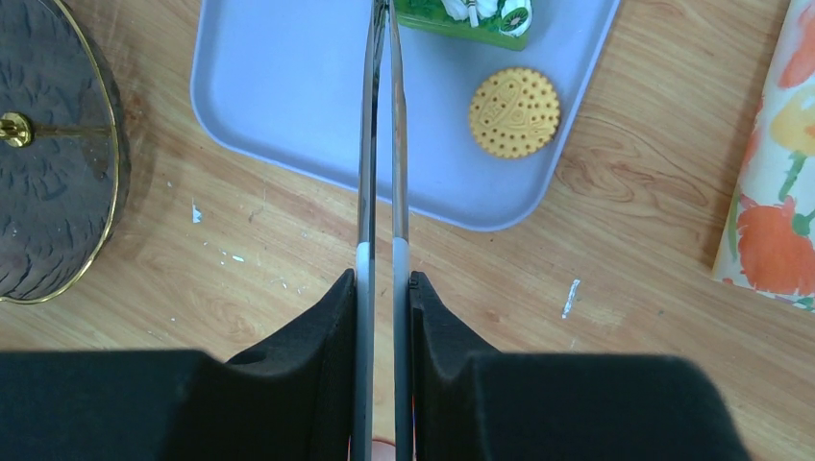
How wide is the round orange biscuit where the fingers would close on it?
A. 5cm B. 19cm C. 9cm D. 39cm
=> A
How far is the round orange biscuit near (516, 105) located from the lilac tray near (276, 82)?
A. 14cm B. 9cm
=> A
I need to know which is nearer the camera, the lilac tray or the round orange biscuit.
A. the lilac tray B. the round orange biscuit
=> B
